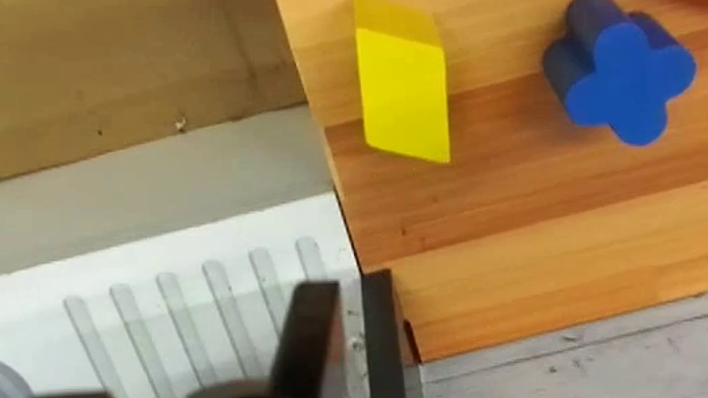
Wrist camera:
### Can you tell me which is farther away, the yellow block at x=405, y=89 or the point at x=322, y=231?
point at x=322, y=231

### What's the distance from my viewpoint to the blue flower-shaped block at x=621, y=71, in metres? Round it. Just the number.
0.30

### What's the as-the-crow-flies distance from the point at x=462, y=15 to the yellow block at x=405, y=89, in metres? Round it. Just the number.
0.05

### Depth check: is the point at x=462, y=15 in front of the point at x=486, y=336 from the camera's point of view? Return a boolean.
True

